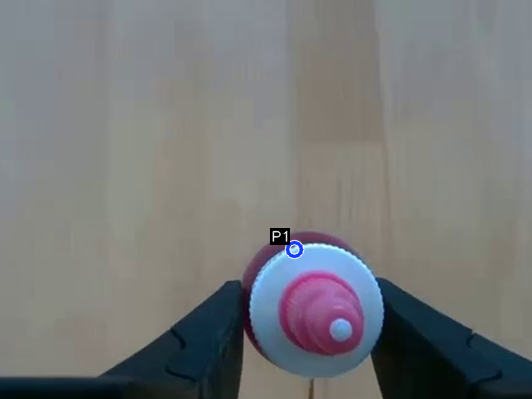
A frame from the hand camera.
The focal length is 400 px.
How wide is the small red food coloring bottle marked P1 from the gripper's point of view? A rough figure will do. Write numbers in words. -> Three centimetres.
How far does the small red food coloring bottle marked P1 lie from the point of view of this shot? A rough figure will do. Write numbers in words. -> Eight centimetres.
